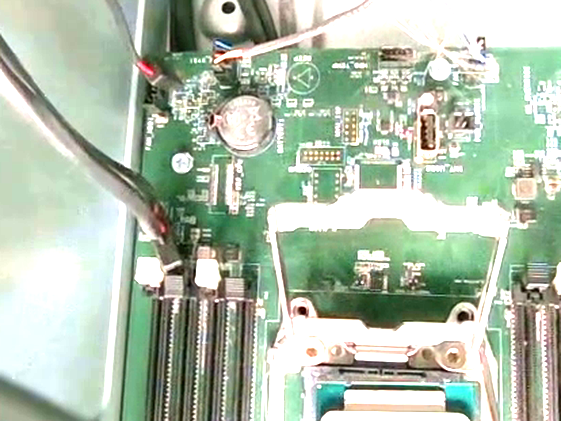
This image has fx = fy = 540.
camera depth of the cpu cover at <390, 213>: 13.4 cm
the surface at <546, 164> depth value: 18.0 cm
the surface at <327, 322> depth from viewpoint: 17.4 cm
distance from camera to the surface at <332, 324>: 17.4 cm
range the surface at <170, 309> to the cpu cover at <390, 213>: 9.4 cm
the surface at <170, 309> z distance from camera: 19.2 cm
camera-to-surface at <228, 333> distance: 18.9 cm
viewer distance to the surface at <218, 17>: 22.2 cm
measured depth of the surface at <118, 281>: 19.3 cm
